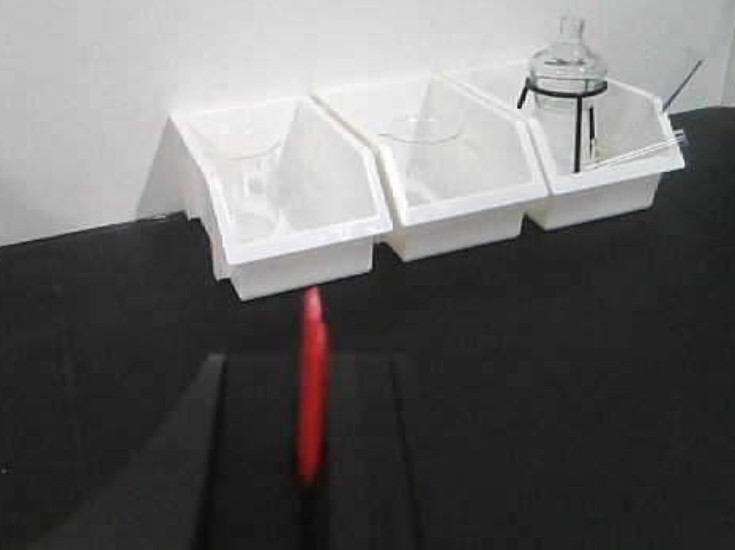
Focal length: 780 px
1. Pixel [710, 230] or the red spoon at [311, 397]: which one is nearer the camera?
The red spoon at [311, 397]
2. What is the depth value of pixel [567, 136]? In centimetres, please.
Roughly 80.1 centimetres
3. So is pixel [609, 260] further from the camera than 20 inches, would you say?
Yep
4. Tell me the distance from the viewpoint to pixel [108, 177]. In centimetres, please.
Roughly 79.9 centimetres
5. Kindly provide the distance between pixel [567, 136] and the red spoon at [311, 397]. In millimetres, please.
Roughly 746 millimetres
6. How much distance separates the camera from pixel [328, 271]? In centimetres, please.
Roughly 70.9 centimetres
